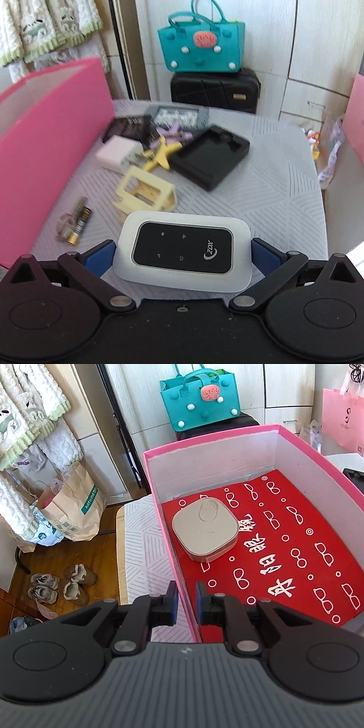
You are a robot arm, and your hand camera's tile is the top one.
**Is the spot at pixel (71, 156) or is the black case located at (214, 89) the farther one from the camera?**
the black case located at (214, 89)

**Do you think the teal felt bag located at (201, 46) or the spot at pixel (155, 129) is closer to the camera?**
the spot at pixel (155, 129)

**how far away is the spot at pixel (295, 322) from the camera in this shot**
4.1 centimetres

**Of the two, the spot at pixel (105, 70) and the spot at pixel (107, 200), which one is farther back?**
the spot at pixel (105, 70)

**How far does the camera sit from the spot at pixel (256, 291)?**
5.9 centimetres

